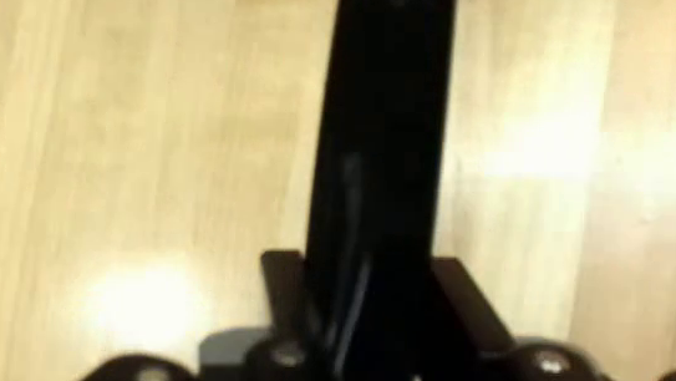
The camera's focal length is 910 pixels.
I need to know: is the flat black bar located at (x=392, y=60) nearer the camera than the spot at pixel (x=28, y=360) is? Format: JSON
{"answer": true}
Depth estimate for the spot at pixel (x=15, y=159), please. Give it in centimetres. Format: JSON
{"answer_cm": 30}
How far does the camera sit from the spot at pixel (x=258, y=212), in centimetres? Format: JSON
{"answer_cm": 27}
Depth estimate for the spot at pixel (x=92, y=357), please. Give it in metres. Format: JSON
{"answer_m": 0.28}
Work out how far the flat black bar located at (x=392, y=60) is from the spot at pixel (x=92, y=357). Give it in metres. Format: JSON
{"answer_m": 0.17}
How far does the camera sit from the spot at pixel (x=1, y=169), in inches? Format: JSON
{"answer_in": 12}
